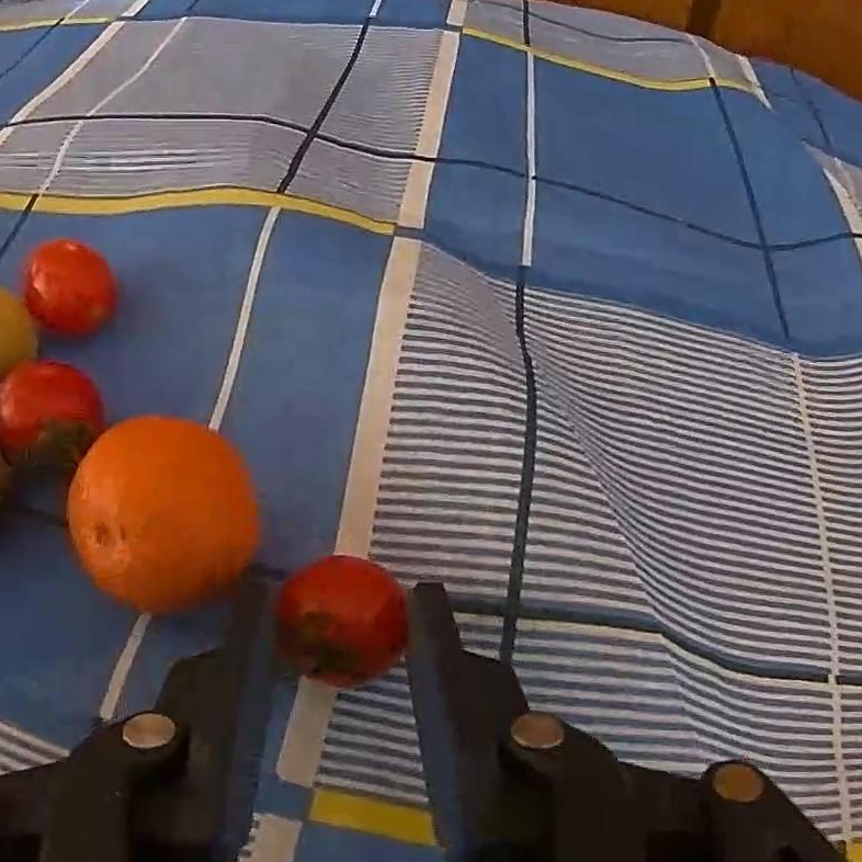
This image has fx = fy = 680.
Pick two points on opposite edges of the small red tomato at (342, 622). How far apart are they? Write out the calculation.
Actual size ≈ 2.5 cm
Edge pixels: (342, 555), (342, 687)
Size in the image = 687 − 555 = 132 px
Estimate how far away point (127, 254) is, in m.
0.193
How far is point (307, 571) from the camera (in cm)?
12.2
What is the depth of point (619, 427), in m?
0.164
